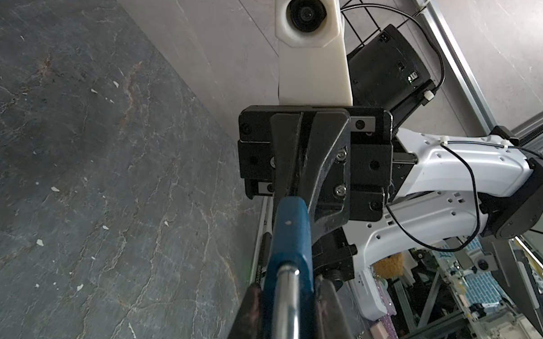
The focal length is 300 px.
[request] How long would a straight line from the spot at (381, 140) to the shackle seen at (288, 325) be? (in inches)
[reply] Roughly 5.8 inches in a straight line.
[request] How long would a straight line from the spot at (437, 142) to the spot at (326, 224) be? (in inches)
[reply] Roughly 10.0 inches in a straight line.
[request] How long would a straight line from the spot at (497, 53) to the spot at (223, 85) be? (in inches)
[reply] Roughly 23.4 inches in a straight line.
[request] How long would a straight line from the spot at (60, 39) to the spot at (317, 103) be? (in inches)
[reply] Roughly 15.0 inches in a straight line.
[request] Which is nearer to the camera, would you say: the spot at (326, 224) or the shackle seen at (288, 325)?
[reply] The shackle seen at (288, 325) is nearer the lens.
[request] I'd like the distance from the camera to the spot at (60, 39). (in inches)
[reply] It's roughly 15.5 inches from the lens.
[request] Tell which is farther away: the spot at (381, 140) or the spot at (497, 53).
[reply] It's the spot at (497, 53).
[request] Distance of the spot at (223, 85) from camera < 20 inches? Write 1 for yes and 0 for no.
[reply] 0
